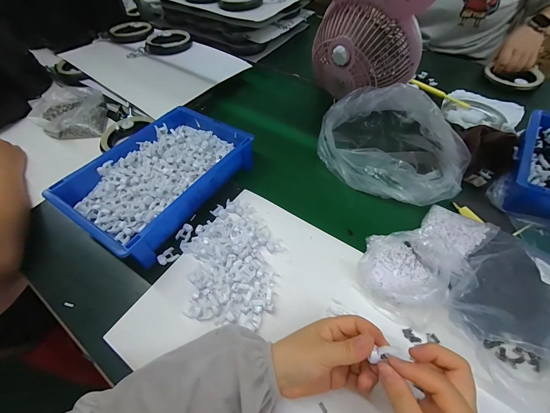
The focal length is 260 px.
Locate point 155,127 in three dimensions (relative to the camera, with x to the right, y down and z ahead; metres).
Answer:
(-0.237, -0.157, 0.517)

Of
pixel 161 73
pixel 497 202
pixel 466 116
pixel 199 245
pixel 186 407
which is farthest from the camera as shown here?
pixel 161 73

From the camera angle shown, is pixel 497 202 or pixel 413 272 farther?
pixel 497 202

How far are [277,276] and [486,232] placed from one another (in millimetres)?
314

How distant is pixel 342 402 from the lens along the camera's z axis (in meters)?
0.297

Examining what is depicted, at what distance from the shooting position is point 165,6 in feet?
2.855

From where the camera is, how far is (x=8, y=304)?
53.0 centimetres

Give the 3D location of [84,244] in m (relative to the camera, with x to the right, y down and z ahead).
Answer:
(-0.367, 0.073, 0.504)

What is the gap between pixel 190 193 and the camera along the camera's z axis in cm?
43.0

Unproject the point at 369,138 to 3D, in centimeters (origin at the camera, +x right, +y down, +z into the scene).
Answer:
(20.5, -14.7, 56.7)

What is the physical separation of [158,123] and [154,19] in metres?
0.673

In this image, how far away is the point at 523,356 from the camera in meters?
0.315

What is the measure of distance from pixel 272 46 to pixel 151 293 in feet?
2.551

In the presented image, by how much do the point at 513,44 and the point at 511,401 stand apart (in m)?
0.794

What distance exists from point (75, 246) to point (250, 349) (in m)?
0.419

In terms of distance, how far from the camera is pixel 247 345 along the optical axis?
10.98 inches

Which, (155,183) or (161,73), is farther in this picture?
(161,73)

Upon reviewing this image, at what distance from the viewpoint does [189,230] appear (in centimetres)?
43.7

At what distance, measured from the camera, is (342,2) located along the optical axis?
0.491m

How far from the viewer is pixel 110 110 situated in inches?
25.21

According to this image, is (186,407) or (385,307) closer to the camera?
(186,407)

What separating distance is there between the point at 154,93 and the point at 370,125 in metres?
0.609

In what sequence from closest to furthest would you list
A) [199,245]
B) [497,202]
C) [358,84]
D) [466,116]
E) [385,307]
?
[385,307]
[199,245]
[497,202]
[358,84]
[466,116]
